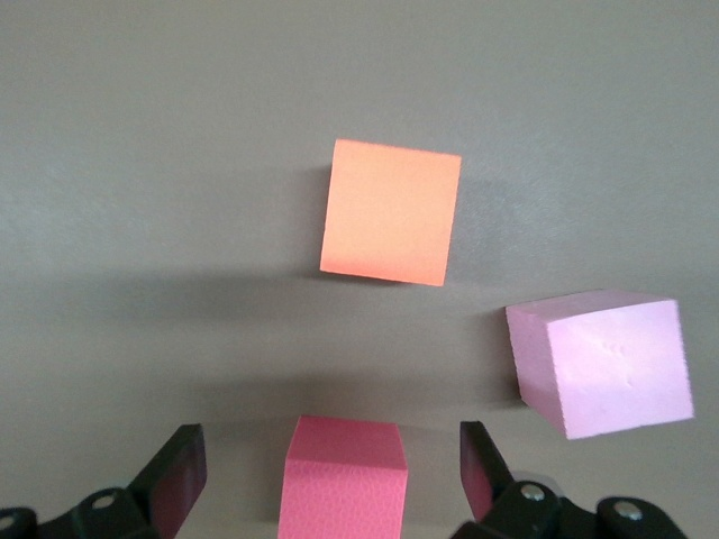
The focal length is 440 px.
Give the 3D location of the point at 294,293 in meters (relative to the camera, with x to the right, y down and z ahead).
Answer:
(-0.040, 0.013, 0.260)

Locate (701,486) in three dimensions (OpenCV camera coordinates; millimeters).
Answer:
(210, 133, 267)

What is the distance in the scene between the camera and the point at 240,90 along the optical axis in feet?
0.833

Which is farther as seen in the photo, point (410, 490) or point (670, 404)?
point (410, 490)

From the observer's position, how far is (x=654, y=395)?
0.201 m

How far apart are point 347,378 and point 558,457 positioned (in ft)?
0.457

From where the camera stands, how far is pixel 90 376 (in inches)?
10.32

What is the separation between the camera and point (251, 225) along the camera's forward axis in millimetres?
258

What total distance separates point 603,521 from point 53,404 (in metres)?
0.296

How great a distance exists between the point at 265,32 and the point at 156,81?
0.070m

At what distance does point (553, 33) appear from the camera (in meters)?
0.252

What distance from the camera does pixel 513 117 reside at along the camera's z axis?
25.5cm

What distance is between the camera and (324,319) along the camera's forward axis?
0.261 meters

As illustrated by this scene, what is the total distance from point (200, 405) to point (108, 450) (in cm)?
6.4

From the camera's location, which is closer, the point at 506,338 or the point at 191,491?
the point at 191,491

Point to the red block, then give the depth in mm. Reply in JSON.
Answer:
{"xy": [344, 489], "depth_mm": 207}

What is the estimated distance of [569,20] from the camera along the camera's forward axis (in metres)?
0.252

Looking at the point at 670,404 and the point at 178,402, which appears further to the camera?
the point at 178,402
